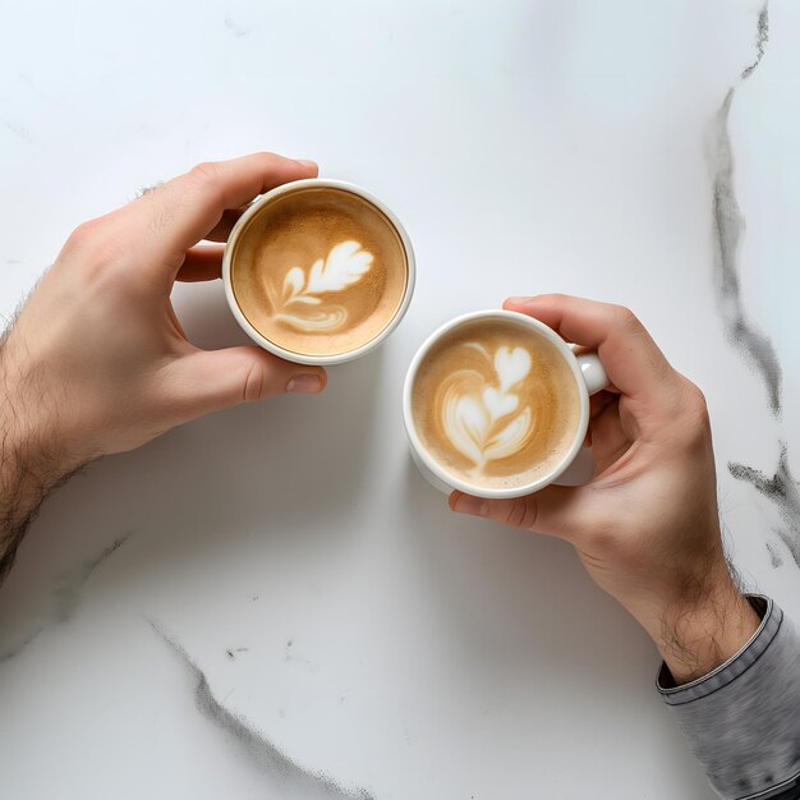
please estimate depth for the cup rim at (256, 211)
=> 59.0 centimetres.
Where along the depth axis is the white ceramic cup at (571, 359), counting from the camera?
=> The camera is 58.6 centimetres from the white ceramic cup at (571, 359).
Please report the distance between the lens and the point at (660, 605).
=> I'd say 62.1 centimetres.
